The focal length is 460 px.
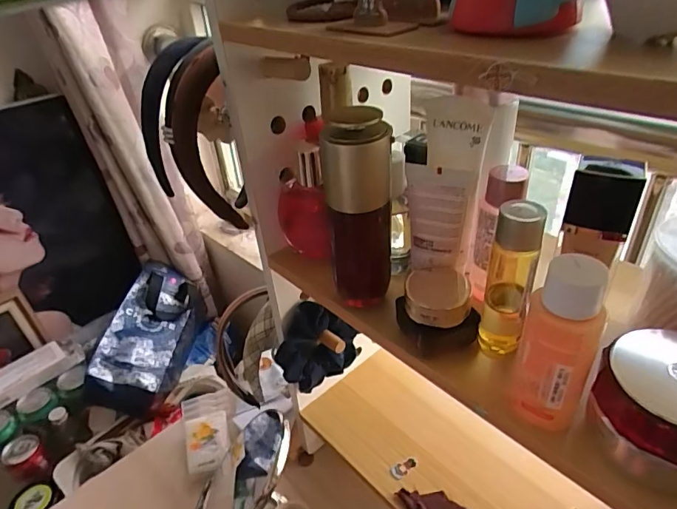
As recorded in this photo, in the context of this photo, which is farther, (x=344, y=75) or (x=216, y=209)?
(x=216, y=209)

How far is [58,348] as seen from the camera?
0.877 meters

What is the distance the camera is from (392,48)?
0.713 ft

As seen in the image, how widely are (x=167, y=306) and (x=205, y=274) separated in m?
0.148

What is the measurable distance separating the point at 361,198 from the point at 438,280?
90mm

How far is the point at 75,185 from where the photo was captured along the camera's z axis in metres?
1.143

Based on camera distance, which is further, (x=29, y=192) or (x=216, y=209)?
(x=29, y=192)

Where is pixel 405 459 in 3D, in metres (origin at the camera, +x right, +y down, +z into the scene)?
(0.072, 0.221, 0.497)

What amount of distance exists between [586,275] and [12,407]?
93.8 centimetres

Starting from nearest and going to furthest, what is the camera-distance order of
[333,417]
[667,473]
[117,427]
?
[667,473], [333,417], [117,427]

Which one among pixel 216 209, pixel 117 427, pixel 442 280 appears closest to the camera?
pixel 442 280

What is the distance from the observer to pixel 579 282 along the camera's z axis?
0.211 metres

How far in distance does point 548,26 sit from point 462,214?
132 mm

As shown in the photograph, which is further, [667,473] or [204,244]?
[204,244]

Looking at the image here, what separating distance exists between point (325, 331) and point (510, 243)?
0.849 feet

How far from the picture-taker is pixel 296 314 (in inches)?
18.70

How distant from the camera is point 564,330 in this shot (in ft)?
0.726

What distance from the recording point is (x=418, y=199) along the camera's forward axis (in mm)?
321

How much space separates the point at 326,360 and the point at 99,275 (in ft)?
3.361

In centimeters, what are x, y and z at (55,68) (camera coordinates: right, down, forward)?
(-47.9, -31.4, 78.0)

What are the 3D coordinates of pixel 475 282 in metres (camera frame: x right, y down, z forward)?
(0.106, 0.022, 0.358)

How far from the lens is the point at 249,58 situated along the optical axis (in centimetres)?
34.8

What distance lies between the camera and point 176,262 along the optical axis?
98.9cm
